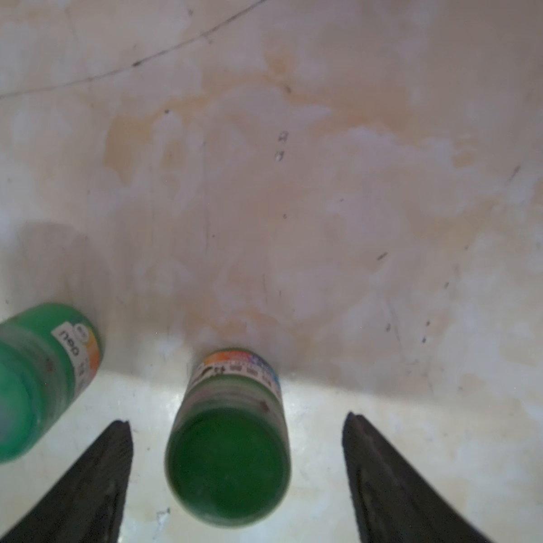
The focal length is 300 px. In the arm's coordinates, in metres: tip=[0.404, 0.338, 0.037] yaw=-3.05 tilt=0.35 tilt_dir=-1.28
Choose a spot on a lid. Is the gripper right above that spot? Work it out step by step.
Lid: pixel (226, 462)
Spot straight below the gripper: (237, 435)
Offset right in the picture: about -0.001 m
Offset up in the picture: about 0.007 m, ignoring height (the point only appears below the landing spot because of the viewpoint)
Picture right, in the arm's axes = (cos(yaw), sin(yaw)) = (cos(-3.05), sin(-3.05)) = (-0.996, -0.091)
Picture up, in the arm's axes = (-sin(yaw), cos(yaw)) = (0.091, -0.996)
Move = offset right * picture right + offset up * picture up = -0.001 * (-0.996, -0.091) + 0.007 * (0.091, -0.996) = (0.002, -0.007) m
Target = tip + move = (0.404, 0.338) + (0.002, -0.007) = (0.406, 0.331) m
Length of the move = sqrt(0.002^2 + (-0.007)^2) = 0.007 m
Lined up (within 0.02 m)? 0.007 < 0.02, so yes
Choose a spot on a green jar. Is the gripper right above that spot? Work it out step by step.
Green jar: pixel (3, 383)
Spot straight below the gripper: (237, 435)
Offset right in the picture: about -0.058 m
Offset up in the picture: about 0.023 m
Picture right, in the arm's axes = (cos(yaw), sin(yaw)) = (cos(-3.05), sin(-3.05)) = (-0.996, -0.091)
Picture up, in the arm's axes = (-sin(yaw), cos(yaw)) = (0.091, -0.996)
Move = offset right * picture right + offset up * picture up = -0.058 * (-0.996, -0.091) + 0.023 * (0.091, -0.996) = (0.060, -0.018) m
Target = tip + move = (0.404, 0.338) + (0.060, -0.018) = (0.464, 0.320) m
Length of the move = sqrt(0.060^2 + (-0.018)^2) = 0.063 m
Lined up (within 0.02 m)? 0.063 >= 0.02, so no
